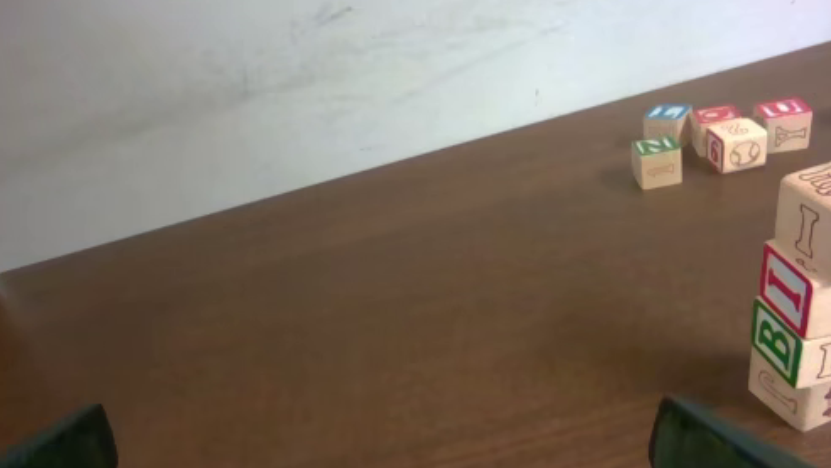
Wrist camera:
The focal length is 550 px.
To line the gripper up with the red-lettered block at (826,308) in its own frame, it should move 0.163m to the right and 0.041m down.
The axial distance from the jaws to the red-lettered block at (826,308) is 0.099m.
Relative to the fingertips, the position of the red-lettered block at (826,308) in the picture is higher.
